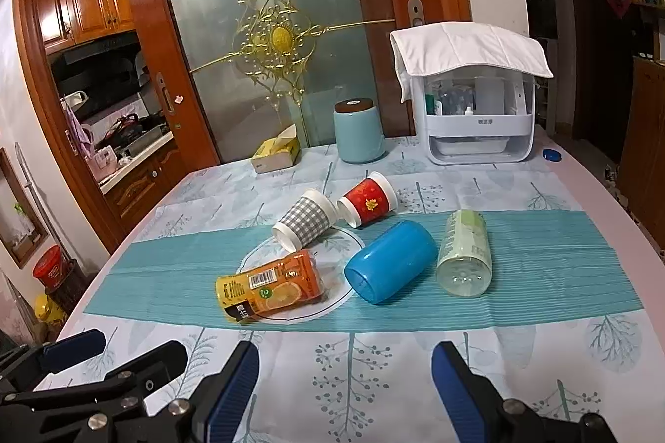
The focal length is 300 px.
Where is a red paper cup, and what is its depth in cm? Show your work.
Pixel: (373, 197)
Opposite edges: (346, 221), (390, 184)
Size in pixels = sqrt((390 - 346)^2 + (221 - 184)^2) = 57 px
Real size ≈ 9.2 cm
Distance from the camera = focal length * real size / size in pixels = 300 * 9.2 / 57 = 48.4 cm
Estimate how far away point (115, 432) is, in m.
0.063
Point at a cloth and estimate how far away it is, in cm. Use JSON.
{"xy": [428, 50], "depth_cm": 43.1}
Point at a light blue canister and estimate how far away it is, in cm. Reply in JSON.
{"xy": [356, 117], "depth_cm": 59.8}
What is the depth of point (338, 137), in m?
0.657
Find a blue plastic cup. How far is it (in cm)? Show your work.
Pixel: (406, 249)
Opposite edges: (354, 290), (428, 231)
Size in pixels = sqrt((428 - 354)^2 + (290 - 231)^2) = 95 px
Real size ≈ 11.6 cm
Distance from the camera = focal length * real size / size in pixels = 300 * 11.6 / 95 = 36.6 cm
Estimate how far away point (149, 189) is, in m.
1.502
